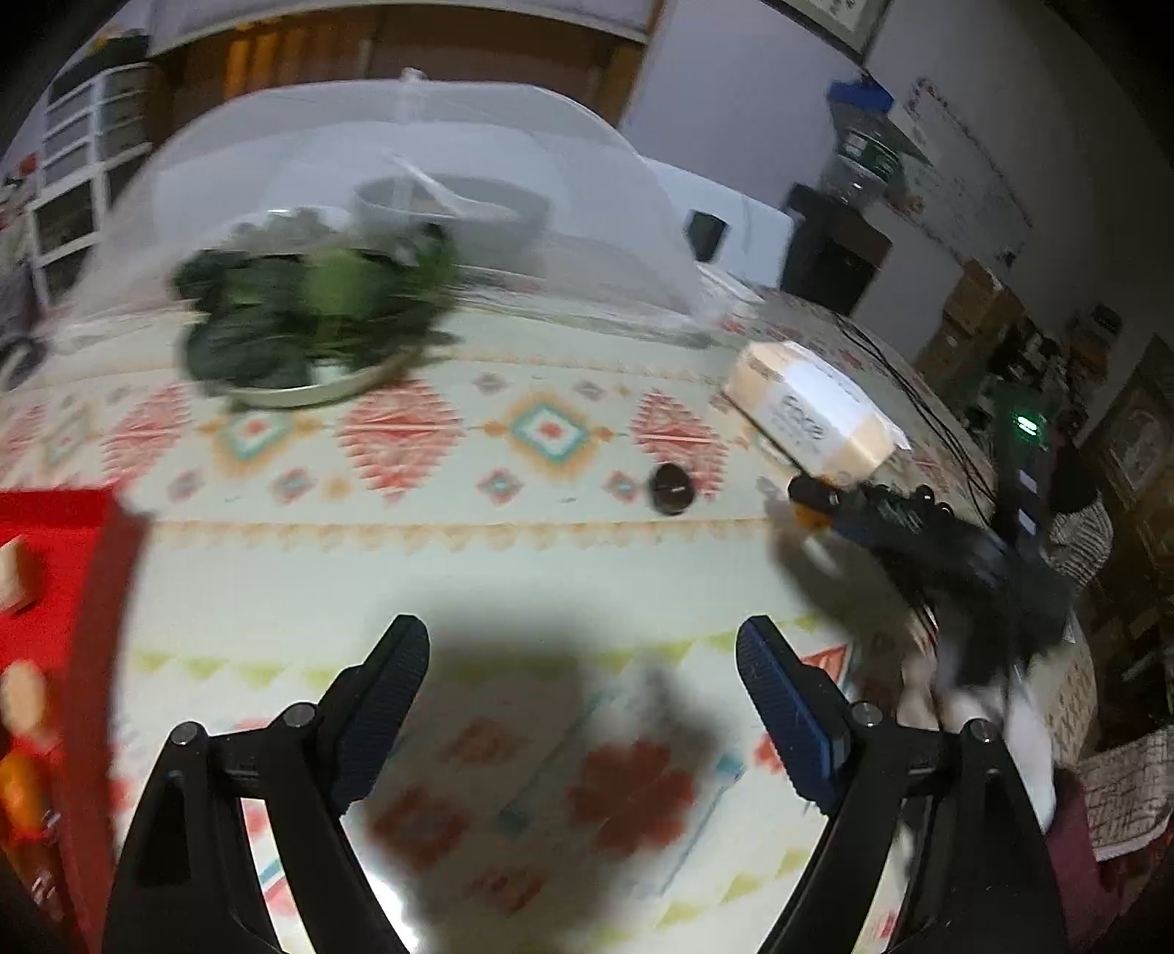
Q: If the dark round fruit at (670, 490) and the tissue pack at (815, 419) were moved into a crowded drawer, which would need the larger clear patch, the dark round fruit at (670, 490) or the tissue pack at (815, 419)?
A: the tissue pack
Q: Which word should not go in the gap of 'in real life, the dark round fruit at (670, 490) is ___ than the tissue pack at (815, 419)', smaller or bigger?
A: bigger
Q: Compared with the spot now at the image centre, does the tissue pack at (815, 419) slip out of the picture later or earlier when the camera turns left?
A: earlier
